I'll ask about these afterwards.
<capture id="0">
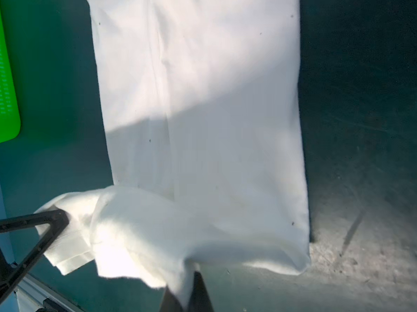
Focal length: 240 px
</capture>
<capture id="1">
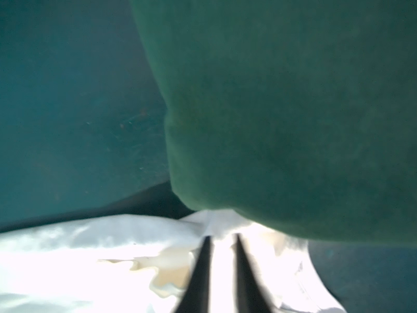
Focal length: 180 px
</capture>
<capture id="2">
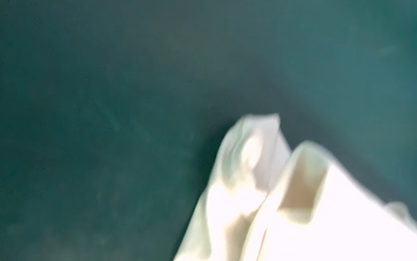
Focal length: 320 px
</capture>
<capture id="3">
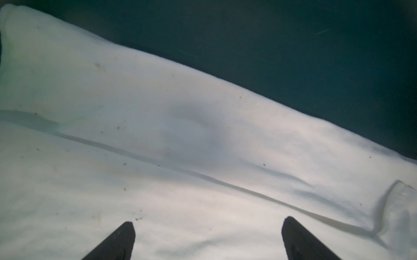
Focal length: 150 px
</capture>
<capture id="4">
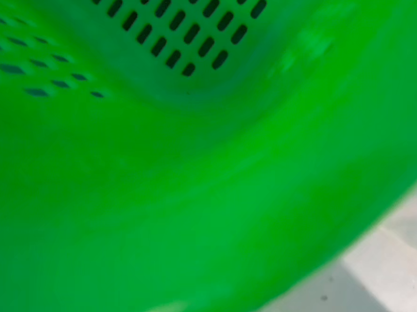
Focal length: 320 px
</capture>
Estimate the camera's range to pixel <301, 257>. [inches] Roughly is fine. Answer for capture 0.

Approximately 8 in

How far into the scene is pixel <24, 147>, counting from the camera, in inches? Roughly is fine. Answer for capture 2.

Approximately 5 in

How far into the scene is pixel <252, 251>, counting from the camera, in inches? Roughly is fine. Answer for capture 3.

Approximately 6 in

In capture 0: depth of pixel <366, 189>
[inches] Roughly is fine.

Approximately 7 in

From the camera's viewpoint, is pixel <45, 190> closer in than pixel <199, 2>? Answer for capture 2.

Yes

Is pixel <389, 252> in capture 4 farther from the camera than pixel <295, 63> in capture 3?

No

